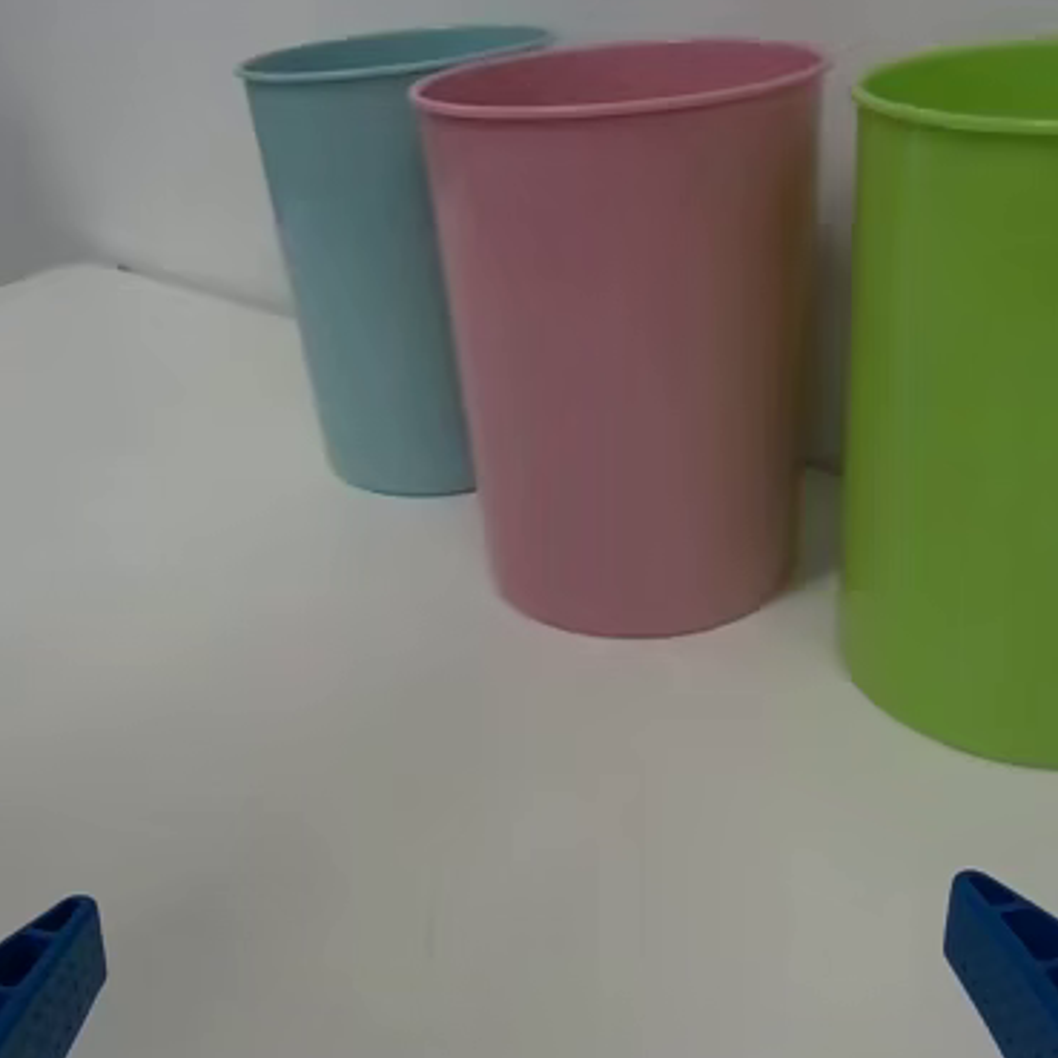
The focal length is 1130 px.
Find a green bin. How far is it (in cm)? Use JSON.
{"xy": [1033, 428], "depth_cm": 33.7}
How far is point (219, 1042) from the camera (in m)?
0.34
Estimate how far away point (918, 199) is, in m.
0.33
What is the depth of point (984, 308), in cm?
32.8
